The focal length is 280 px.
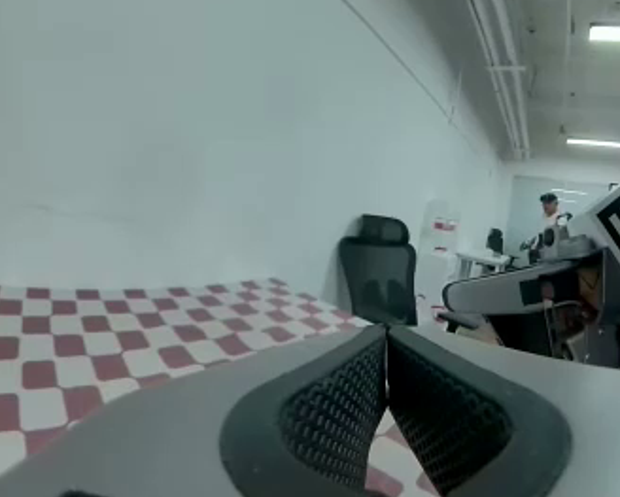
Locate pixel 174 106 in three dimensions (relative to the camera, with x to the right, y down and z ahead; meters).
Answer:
(-0.426, -0.401, 0.787)

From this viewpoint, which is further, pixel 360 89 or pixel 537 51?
pixel 537 51

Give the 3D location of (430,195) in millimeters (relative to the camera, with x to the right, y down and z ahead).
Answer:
(995, -424, 2209)

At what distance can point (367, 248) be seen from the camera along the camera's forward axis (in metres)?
1.513

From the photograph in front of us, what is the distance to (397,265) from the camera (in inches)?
62.59

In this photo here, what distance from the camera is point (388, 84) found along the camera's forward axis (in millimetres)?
1459

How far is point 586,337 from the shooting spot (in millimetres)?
157

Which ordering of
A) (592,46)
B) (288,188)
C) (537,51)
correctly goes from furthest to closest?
(537,51) > (592,46) > (288,188)

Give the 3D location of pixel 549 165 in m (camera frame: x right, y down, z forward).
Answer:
(4.146, -1.307, 3.708)

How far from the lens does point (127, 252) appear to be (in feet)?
2.706

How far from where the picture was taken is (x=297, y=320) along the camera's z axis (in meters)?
0.898

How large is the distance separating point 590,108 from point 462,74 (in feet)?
10.022

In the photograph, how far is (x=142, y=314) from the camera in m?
0.741

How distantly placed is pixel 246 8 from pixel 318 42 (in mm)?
374

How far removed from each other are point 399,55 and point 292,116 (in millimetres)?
992

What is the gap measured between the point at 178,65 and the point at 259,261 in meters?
0.759

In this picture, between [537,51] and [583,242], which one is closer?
[583,242]

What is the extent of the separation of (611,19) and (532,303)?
379.2 centimetres

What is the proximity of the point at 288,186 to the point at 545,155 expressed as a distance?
5.077 meters

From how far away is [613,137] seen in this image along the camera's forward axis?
2849mm

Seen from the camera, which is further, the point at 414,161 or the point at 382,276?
the point at 414,161

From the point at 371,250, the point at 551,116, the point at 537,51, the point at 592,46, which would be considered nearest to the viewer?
the point at 371,250

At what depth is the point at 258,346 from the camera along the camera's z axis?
2.345ft
